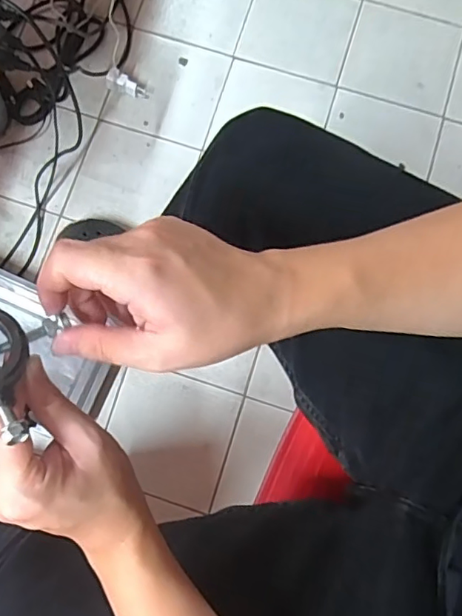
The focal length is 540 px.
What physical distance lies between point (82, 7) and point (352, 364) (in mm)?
969

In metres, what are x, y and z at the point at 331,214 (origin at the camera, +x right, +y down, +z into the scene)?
(0.071, -0.073, 0.441)

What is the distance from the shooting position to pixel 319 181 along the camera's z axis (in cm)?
44.3

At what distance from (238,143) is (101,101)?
0.64 meters

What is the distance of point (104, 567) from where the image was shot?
0.29 metres

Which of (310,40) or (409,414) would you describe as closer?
(409,414)

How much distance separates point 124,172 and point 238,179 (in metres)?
0.59

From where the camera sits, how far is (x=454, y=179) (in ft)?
3.57

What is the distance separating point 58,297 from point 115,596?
0.17m

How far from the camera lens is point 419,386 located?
1.276 ft

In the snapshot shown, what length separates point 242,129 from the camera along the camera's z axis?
0.47 metres

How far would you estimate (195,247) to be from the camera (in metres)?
0.28

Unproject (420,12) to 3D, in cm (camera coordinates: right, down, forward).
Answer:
(35.5, -58.7, 117.1)

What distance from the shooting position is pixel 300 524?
1.288 ft

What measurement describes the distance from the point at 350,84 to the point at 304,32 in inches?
5.56

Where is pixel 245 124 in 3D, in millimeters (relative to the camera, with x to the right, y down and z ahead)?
(5, -156, 469)

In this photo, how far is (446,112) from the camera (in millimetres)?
1120

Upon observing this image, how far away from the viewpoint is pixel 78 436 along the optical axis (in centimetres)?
27.6

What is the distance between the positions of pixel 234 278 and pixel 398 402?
17.9 centimetres
